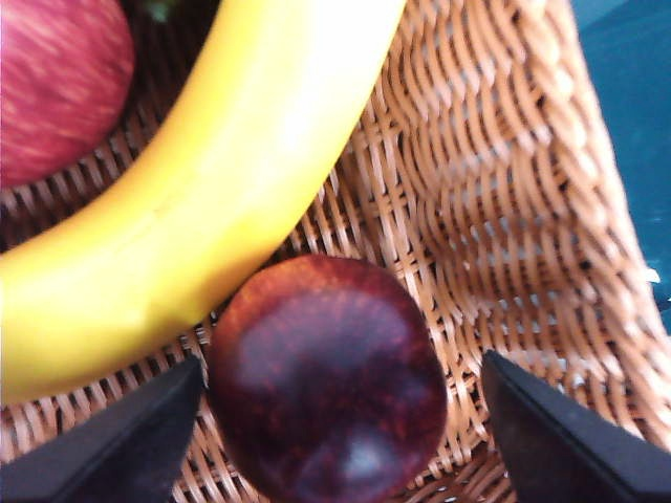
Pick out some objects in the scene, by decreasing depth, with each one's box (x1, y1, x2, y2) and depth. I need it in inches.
1. brown wicker basket: [0, 0, 671, 503]; 5.3 in
2. yellow banana: [0, 0, 405, 403]; 4.3 in
3. dark red plum: [208, 255, 447, 503]; 3.9 in
4. red apple: [0, 0, 134, 188]; 3.9 in

